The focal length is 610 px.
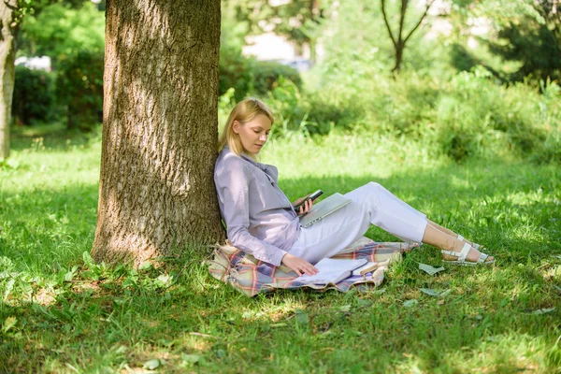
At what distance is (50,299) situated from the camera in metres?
3.61

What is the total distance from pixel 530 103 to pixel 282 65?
9131 millimetres

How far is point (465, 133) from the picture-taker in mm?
9227

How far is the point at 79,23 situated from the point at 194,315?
781 inches

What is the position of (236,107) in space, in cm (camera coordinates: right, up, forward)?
(-29, 53, 401)

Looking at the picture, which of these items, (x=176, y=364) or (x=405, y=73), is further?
(x=405, y=73)

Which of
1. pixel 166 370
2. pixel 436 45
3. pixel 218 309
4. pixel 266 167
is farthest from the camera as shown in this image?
pixel 436 45

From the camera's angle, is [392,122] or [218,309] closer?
[218,309]

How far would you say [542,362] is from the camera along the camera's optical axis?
272cm

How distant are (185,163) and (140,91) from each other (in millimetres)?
533

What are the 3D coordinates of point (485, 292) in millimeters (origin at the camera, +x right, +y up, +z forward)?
(1201, -615, 3564)

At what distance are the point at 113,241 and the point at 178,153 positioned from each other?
0.72 meters

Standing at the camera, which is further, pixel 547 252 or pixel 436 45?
pixel 436 45

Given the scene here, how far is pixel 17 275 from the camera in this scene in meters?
3.82

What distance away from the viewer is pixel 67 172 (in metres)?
8.52

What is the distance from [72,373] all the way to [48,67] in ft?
103

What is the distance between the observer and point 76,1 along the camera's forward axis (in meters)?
19.0

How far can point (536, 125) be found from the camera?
9273mm

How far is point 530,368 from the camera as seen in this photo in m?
2.70

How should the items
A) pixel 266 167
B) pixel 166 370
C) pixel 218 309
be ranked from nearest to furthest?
pixel 166 370, pixel 218 309, pixel 266 167

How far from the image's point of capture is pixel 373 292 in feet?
11.9

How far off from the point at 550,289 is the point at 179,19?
9.13 feet

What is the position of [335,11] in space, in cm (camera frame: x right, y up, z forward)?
(219, 700, 2434)
